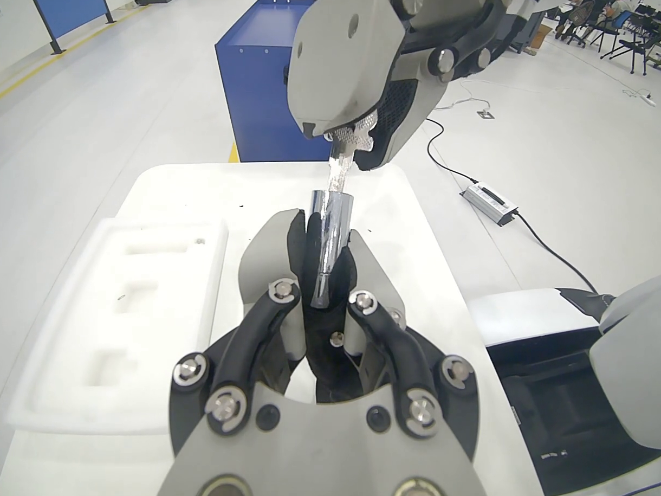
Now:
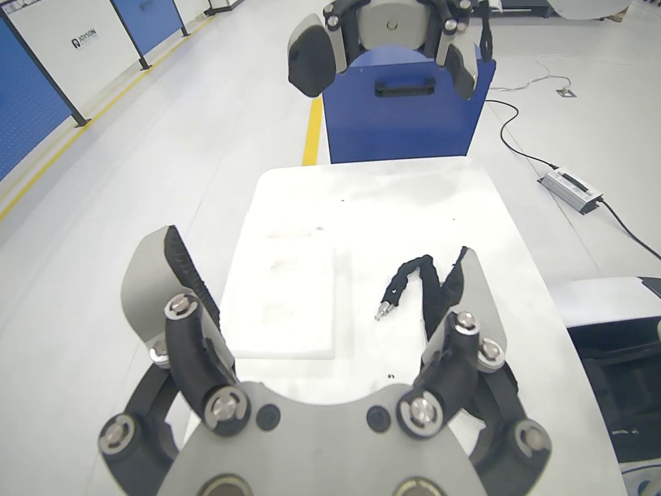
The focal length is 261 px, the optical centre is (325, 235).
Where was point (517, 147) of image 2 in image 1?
[441, 161]
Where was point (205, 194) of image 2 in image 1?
[105, 197]
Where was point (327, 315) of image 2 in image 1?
hidden
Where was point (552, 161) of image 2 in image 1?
[473, 175]
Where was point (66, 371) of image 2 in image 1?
out of view
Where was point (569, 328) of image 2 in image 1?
[492, 345]
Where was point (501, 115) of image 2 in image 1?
[429, 131]
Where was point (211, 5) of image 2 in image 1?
out of view
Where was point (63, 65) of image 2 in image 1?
out of view
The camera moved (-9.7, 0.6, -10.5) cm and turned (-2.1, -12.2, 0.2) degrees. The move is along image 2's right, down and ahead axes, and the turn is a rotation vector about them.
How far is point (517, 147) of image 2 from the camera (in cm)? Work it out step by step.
Same point in image 1: (441, 161)
Lens distortion: too large to triangulate
Depth ≈ 159.7 cm
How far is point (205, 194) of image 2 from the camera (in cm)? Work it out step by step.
Same point in image 1: (105, 197)
Lens distortion: too large to triangulate
Depth ≈ 163.5 cm
